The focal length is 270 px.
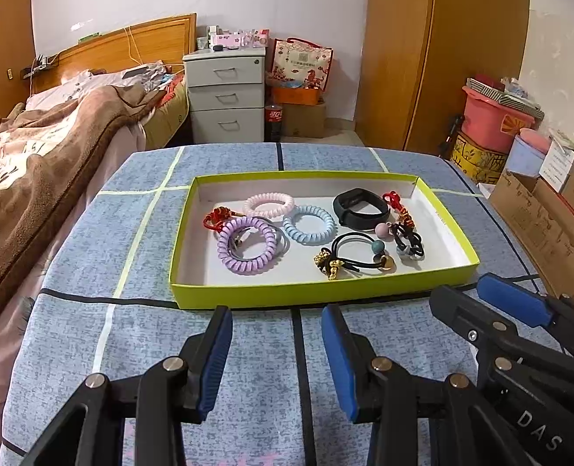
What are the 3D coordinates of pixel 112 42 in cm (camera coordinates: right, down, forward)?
(-110.9, -126.9, 114.7)

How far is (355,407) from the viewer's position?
0.062m

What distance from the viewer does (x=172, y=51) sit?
4.139 ft

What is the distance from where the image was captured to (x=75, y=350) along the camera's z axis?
152 millimetres

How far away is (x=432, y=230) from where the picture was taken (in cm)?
28.9

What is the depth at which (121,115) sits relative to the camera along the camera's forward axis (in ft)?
2.194

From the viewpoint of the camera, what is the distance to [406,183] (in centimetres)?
32.1

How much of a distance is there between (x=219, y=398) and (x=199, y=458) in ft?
0.152

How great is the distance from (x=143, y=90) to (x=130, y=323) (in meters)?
1.288

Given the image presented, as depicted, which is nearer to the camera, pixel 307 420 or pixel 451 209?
pixel 307 420

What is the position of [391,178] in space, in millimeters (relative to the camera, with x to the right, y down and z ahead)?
(131, -68, 316)

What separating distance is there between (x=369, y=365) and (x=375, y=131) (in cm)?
151.4

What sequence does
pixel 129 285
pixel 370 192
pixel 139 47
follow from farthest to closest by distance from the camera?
pixel 139 47
pixel 370 192
pixel 129 285

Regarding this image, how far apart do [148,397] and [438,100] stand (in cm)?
121.6

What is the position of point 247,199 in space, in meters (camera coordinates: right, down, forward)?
(-0.043, -0.037, 0.295)

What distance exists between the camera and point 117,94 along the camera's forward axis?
0.822 m

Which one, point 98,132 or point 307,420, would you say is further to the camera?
point 98,132

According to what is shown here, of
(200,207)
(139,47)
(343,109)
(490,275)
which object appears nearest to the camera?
(490,275)

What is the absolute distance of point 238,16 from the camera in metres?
1.256

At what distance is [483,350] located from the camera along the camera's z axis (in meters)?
0.080

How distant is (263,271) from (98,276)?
164 mm

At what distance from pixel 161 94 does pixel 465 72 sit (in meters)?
1.352

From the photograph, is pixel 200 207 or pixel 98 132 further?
pixel 98 132
